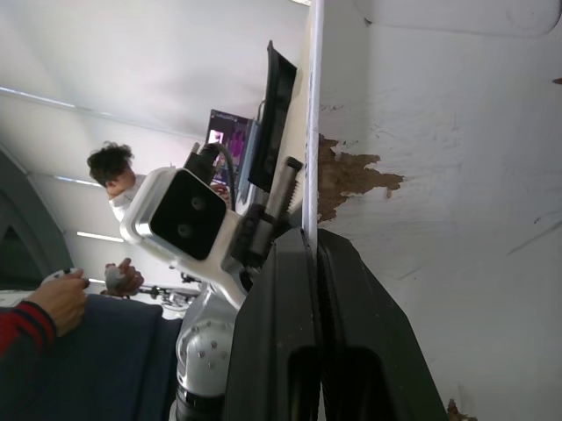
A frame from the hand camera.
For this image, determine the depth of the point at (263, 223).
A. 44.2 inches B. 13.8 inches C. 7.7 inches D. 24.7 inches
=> C.
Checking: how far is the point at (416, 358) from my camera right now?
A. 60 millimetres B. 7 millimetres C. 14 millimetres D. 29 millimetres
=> A.
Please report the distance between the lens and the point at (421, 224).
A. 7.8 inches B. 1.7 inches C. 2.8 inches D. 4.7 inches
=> D.
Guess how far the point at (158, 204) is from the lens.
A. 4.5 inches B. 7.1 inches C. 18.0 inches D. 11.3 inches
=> B.
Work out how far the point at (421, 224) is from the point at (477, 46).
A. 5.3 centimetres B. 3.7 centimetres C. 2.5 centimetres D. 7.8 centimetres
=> D.
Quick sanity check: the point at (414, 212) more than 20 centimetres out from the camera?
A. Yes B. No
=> B.
